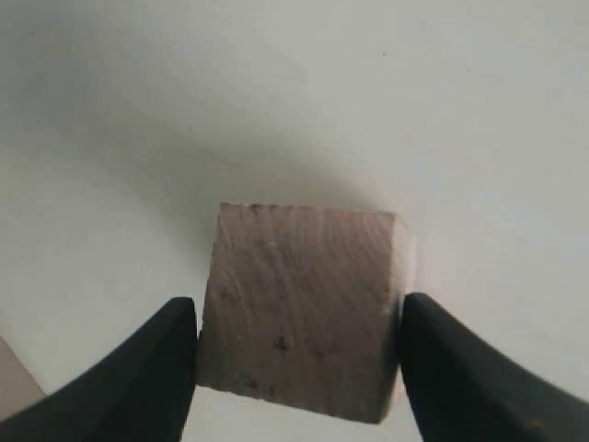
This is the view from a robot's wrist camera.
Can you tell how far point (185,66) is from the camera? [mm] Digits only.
210

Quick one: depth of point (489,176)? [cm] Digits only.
15.7

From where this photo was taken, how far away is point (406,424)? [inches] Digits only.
6.3

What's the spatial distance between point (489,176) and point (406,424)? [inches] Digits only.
3.6

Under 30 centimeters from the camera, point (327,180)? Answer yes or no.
Yes.

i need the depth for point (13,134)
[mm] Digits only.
251

